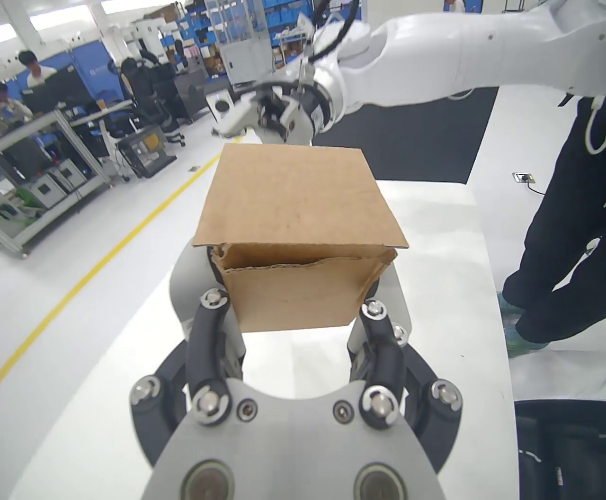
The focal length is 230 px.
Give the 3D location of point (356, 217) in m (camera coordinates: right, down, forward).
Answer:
(0.027, -0.015, 0.099)

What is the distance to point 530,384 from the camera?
2.608 ft

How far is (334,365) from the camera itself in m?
0.30

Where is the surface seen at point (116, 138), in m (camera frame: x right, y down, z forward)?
(-2.082, -1.330, 2.508)

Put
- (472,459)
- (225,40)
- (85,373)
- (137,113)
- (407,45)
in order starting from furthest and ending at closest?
(225,40)
(137,113)
(85,373)
(407,45)
(472,459)

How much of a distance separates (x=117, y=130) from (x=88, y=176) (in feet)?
2.06

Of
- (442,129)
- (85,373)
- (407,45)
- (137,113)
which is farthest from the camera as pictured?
(137,113)

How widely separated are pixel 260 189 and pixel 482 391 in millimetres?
336

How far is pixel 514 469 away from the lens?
0.638 feet

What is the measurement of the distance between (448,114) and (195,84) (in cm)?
445.8

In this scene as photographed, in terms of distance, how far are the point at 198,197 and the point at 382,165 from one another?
161.8 centimetres

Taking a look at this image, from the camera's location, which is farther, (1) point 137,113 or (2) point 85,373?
(1) point 137,113

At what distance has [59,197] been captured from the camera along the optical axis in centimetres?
212.6

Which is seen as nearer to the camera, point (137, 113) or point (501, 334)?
point (501, 334)

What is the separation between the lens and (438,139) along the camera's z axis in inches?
35.87

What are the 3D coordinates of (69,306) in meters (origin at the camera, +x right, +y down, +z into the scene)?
(-1.502, 0.355, 1.413)

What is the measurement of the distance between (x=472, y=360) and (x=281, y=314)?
0.29 m

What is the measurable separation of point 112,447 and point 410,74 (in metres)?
0.62

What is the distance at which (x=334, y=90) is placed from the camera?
26.7cm

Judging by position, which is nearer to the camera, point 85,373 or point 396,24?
point 396,24

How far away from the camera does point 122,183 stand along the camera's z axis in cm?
259.0

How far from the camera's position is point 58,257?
5.965 ft

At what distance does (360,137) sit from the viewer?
100.8cm
